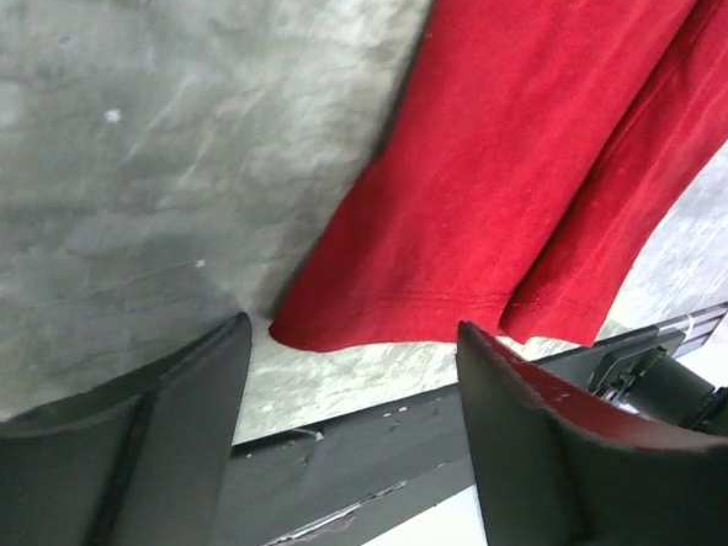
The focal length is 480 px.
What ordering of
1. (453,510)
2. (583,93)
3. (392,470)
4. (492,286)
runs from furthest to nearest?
(453,510) > (392,470) > (492,286) > (583,93)

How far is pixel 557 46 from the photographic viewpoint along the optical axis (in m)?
0.159

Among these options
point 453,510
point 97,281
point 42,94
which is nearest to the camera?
point 42,94

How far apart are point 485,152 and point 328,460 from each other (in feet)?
0.498

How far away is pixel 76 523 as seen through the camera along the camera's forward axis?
0.214 ft

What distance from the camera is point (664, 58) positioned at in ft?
0.669

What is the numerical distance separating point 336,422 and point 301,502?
0.046m

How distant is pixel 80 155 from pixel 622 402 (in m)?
0.524

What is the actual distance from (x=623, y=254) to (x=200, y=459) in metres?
0.269

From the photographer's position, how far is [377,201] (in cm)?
14.8

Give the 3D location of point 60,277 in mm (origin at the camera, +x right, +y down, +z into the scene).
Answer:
(-69, 1, 111)

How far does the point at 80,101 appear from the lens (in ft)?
0.309

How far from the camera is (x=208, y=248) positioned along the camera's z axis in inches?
5.09

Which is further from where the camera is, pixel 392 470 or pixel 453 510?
pixel 453 510

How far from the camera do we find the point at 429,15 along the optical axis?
0.129 m

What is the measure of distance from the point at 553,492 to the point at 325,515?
0.678 feet

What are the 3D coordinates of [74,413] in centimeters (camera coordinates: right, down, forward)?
(-4.6, 2.2, 7.6)

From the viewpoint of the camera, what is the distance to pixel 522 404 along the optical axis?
0.270ft

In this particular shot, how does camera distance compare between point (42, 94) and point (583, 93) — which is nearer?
point (42, 94)

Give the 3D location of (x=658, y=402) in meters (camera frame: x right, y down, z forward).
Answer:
(0.279, 0.122, 0.448)

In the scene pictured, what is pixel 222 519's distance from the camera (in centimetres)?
19.5

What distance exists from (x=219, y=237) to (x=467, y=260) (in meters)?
0.104

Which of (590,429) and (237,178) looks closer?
(590,429)
